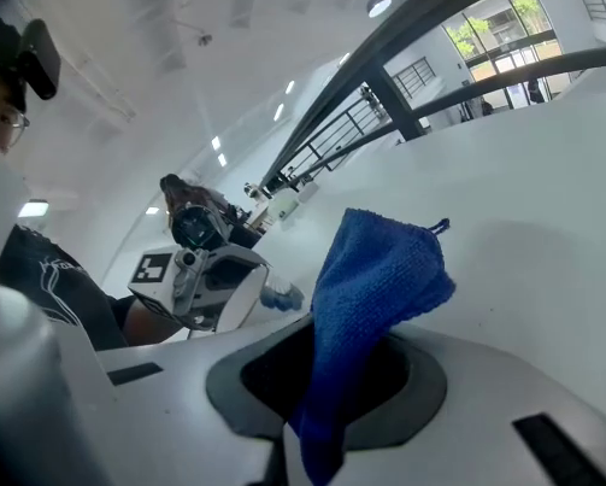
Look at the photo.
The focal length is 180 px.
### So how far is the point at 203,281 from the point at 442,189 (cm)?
33.5

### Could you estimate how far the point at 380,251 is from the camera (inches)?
3.3

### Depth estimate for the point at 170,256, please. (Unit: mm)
227

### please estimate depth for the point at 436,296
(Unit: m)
0.071

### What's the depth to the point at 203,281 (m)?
0.228

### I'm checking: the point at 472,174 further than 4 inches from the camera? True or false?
True.

